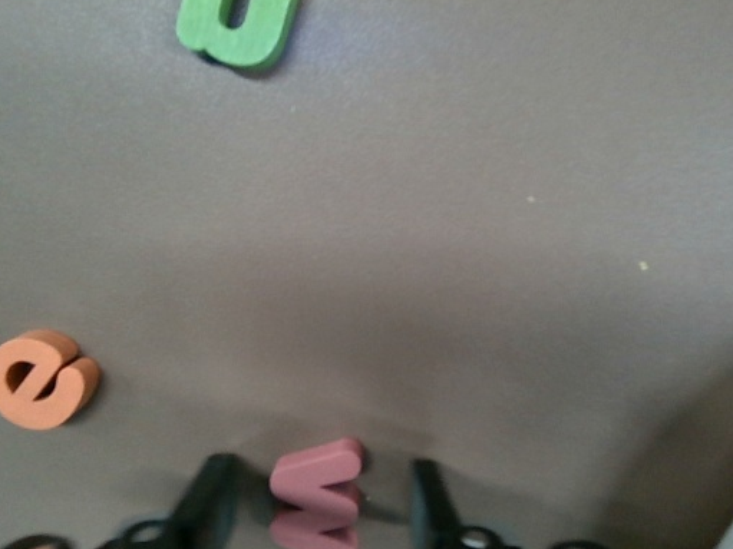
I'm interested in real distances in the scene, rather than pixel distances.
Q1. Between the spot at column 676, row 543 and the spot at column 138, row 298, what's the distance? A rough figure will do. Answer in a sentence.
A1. The actual distance between the spot at column 676, row 543 and the spot at column 138, row 298 is close to 0.16 meters.

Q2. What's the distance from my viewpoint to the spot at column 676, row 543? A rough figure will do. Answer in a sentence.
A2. Along the camera's viewing axis, the spot at column 676, row 543 is 0.15 meters out.

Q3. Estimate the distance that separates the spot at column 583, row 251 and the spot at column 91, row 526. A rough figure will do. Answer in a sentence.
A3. The spot at column 91, row 526 lies at a distance from the spot at column 583, row 251 of about 0.16 meters.

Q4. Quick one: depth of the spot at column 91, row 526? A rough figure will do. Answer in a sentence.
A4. From the look of it, the spot at column 91, row 526 is 0.16 meters from the camera.

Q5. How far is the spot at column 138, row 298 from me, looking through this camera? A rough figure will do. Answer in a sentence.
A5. The z-distance from the camera to the spot at column 138, row 298 is 0.15 meters.

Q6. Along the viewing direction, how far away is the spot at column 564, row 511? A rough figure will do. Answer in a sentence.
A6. The distance between the lens and the spot at column 564, row 511 is 0.15 meters.

